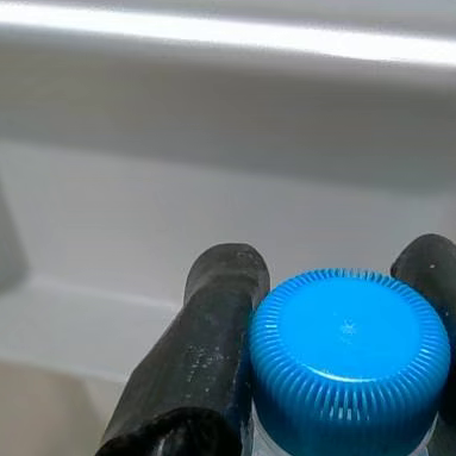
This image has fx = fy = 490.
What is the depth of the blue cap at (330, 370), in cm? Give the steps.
Actual size ≈ 2.6 cm
Opposite edges: (254, 370), (447, 370)
Apparent size = 447 - 254 = 193 px
Distance from the camera = focal length · actual size / apparent size = 490 · 2.6 / 193 = 6.6 cm
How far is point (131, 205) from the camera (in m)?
0.278
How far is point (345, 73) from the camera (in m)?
0.198
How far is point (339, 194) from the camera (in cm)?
23.9
